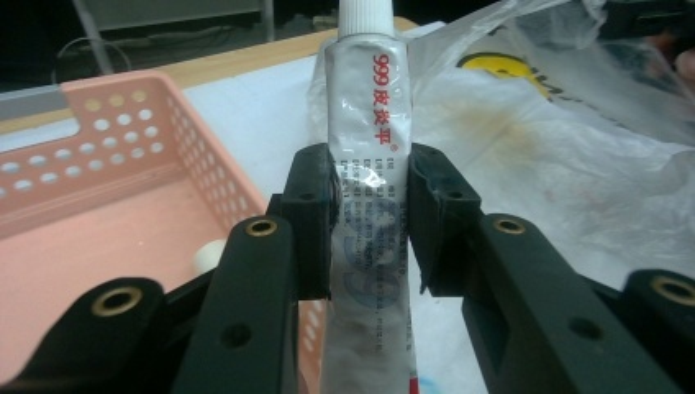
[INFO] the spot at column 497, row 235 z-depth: 0.072 metres
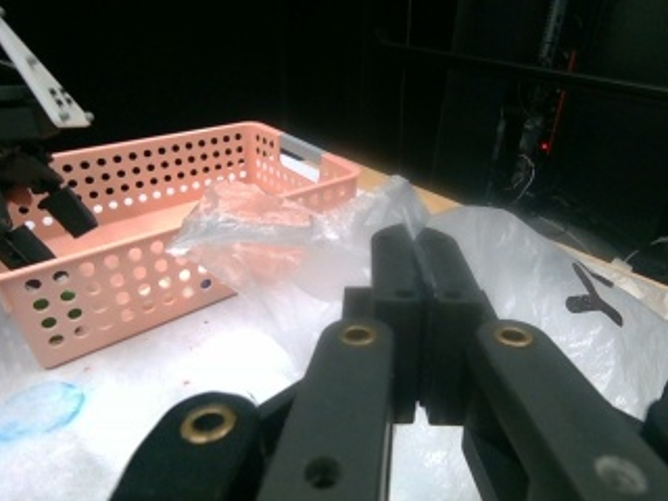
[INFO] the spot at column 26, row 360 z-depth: 0.334 metres
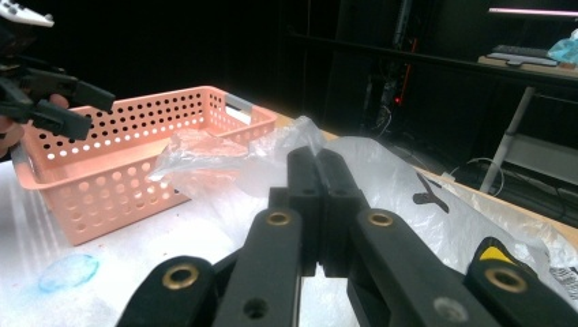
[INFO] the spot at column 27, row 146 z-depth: 0.378 metres
